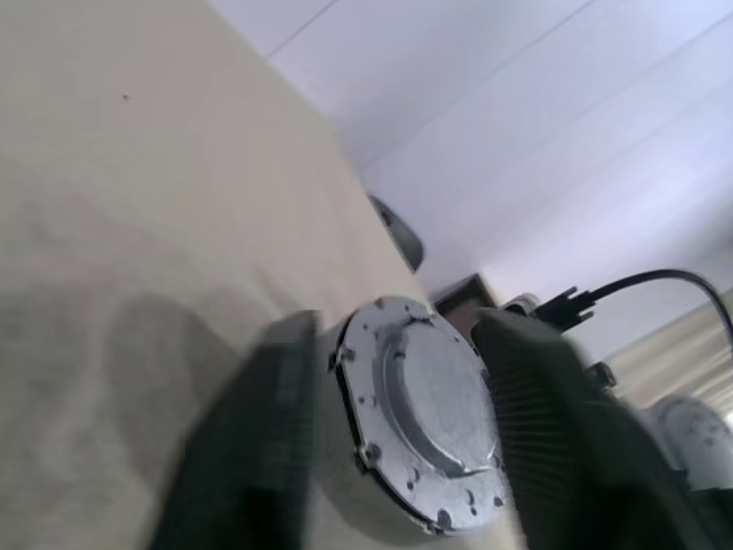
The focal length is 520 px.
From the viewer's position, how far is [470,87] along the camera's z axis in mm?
1041

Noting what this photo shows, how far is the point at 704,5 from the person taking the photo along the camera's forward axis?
41.14 inches

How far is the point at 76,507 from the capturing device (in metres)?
0.144

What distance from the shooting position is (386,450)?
18.5 centimetres

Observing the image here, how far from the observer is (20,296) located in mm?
170

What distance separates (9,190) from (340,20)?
73.1 cm

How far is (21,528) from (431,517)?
12.5 centimetres

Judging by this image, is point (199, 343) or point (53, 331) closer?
point (53, 331)

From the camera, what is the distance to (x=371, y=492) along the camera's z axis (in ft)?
0.600

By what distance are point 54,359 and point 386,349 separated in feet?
0.395

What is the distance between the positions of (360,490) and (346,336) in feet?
0.187

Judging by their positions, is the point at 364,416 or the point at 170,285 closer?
the point at 364,416

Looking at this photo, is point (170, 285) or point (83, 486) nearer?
point (83, 486)

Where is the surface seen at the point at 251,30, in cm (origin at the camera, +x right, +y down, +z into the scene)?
(-17.0, -36.2, 77.2)

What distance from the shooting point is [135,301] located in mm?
219

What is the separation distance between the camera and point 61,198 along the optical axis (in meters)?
0.216

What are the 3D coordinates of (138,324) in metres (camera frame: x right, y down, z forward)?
(-0.093, 0.021, 0.211)

